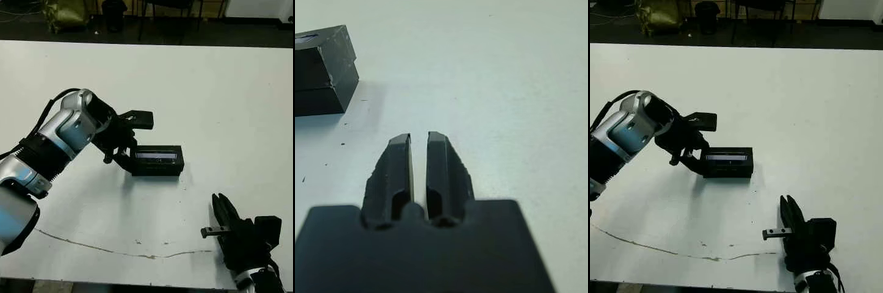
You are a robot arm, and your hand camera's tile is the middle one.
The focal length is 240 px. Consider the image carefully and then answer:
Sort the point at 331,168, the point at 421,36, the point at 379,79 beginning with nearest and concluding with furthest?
1. the point at 331,168
2. the point at 379,79
3. the point at 421,36

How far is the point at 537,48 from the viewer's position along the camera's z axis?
24.1 centimetres

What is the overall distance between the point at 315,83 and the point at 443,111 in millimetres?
104

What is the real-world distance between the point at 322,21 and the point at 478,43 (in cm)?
26.9

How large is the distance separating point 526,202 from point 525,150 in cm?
3.7

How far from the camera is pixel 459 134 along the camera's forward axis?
0.559ft

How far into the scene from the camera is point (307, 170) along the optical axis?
0.529 feet

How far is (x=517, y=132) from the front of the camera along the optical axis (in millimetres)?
167

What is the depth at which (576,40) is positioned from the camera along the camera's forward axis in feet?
0.808

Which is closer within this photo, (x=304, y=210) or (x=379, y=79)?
(x=304, y=210)

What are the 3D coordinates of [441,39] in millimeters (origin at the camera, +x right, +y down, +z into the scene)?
(0, -123, 279)

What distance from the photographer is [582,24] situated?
268 mm

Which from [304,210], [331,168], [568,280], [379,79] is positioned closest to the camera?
[568,280]

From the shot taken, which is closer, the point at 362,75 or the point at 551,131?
the point at 551,131

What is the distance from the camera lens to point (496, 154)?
155 mm

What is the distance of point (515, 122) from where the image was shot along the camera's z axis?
174mm

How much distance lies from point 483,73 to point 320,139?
0.493 feet

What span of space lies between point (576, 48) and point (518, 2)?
0.139 meters

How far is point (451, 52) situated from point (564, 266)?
214mm

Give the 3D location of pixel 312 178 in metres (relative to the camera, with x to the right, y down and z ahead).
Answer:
(-0.088, 0.022, 0.156)

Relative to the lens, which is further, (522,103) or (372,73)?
(372,73)

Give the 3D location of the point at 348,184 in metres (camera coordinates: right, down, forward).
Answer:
(-0.060, 0.025, 0.150)

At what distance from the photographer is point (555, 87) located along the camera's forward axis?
19.7 centimetres
